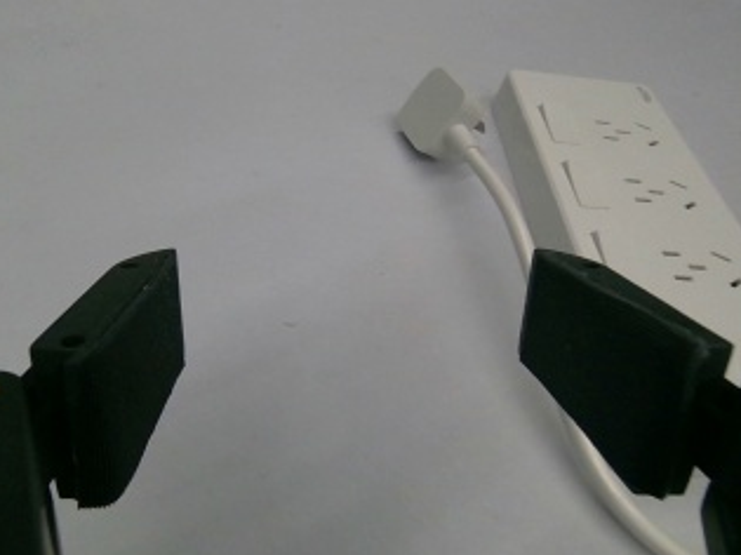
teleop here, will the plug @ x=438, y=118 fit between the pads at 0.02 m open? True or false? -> False
